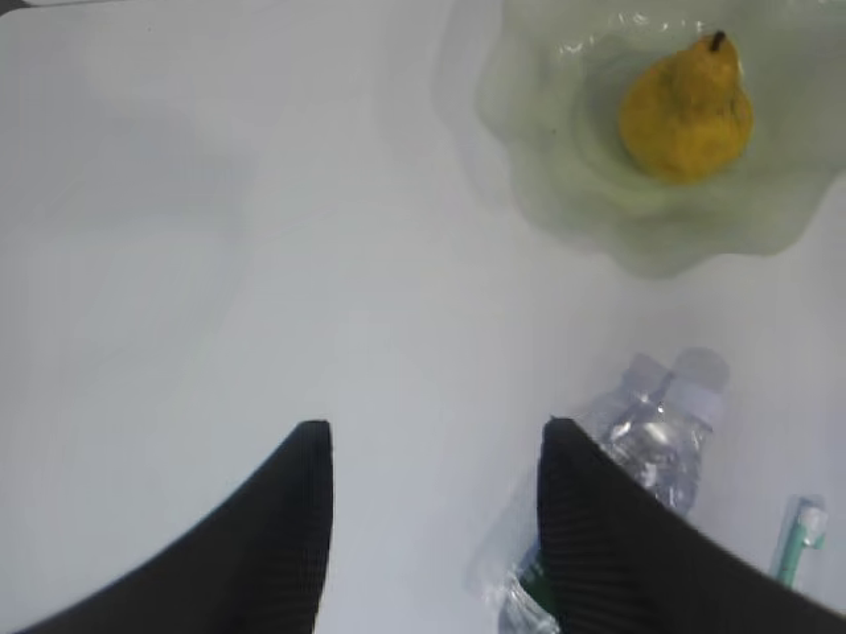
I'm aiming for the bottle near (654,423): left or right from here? right
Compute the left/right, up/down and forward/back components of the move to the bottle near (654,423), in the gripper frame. 0.138 m right; 0.145 m down; 0.246 m forward
